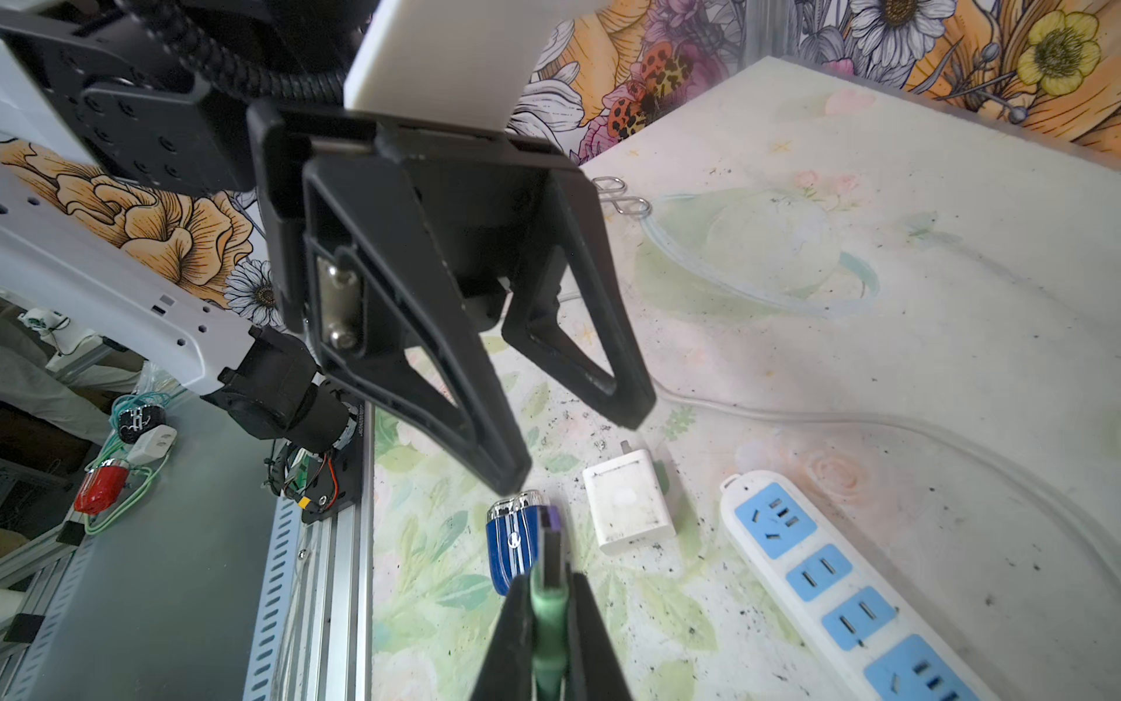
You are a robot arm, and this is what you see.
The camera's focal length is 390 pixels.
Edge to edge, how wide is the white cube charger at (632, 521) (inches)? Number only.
2.1
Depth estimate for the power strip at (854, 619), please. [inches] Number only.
8.3
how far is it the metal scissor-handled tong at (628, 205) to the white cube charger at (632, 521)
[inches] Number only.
15.7
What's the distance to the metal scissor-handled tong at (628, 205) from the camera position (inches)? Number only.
20.9
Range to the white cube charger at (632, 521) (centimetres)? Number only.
27.7
